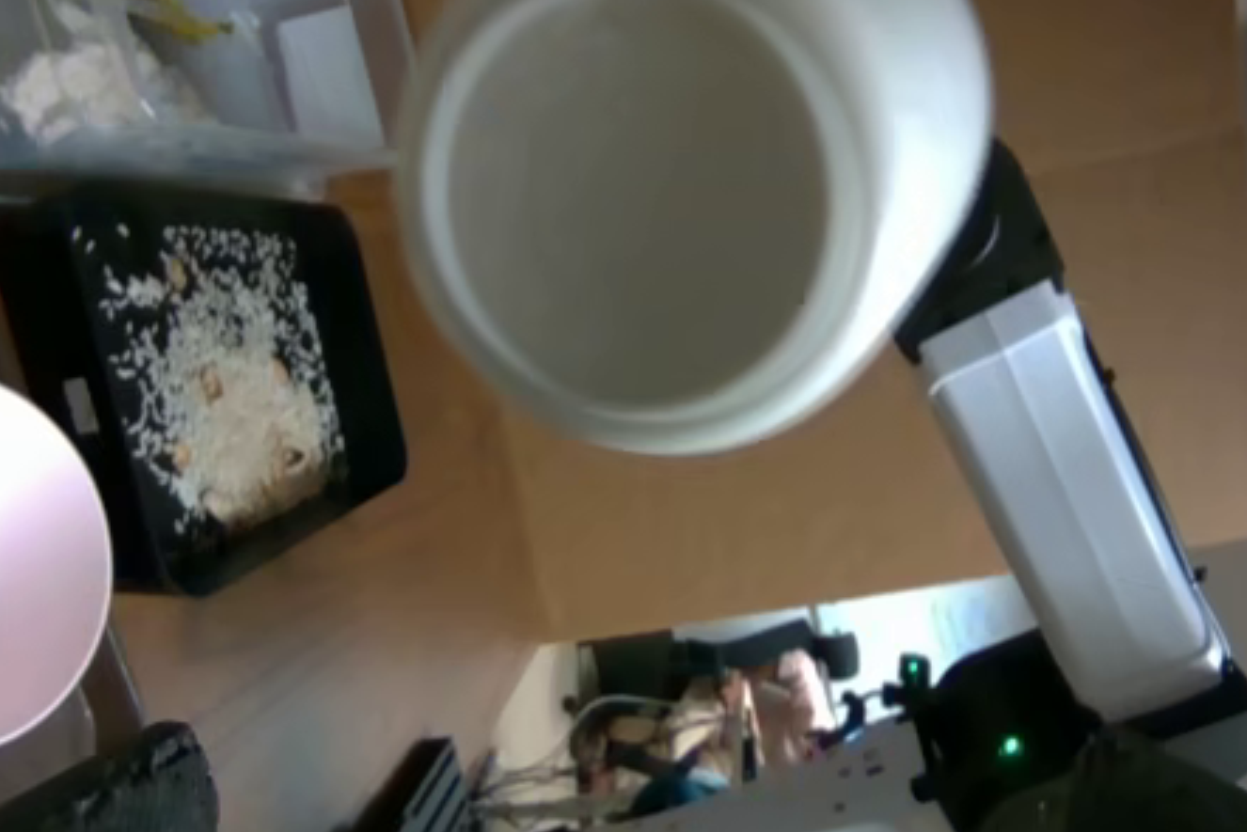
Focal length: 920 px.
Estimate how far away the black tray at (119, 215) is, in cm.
49.0
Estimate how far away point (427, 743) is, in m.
0.696
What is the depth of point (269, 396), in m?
0.553
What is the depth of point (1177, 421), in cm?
90.4
